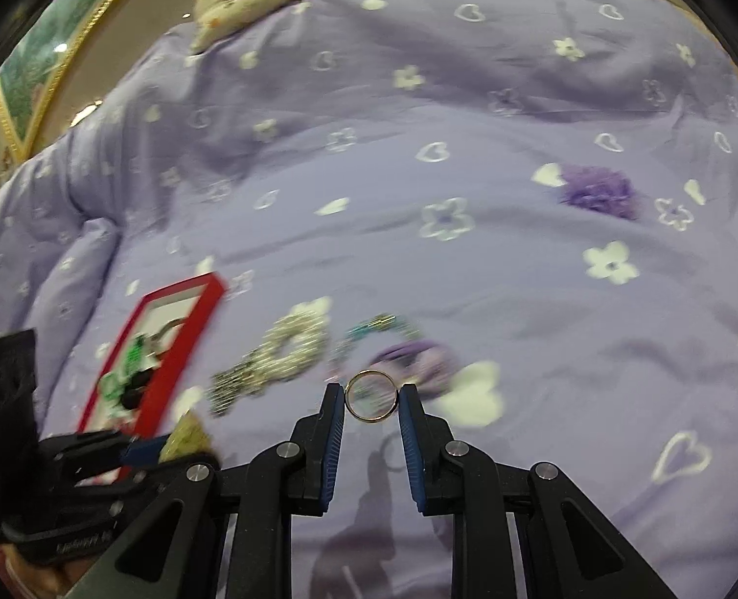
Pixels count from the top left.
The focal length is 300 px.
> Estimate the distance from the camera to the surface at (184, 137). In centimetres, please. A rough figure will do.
Approximately 44 cm.
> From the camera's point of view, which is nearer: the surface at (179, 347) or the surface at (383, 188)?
The surface at (179, 347).
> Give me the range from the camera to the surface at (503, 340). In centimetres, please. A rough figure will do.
Approximately 17 cm.
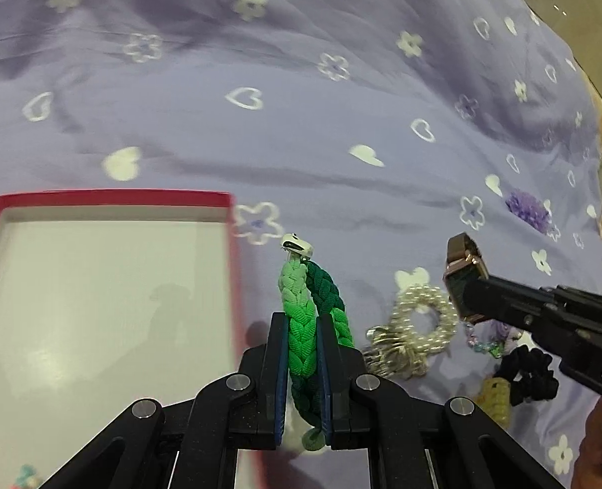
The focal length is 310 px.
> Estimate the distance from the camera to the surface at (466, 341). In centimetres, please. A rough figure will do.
Approximately 23 cm.
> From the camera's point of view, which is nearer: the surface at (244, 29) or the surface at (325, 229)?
The surface at (325, 229).
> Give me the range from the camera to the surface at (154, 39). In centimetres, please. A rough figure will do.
Approximately 27 cm.
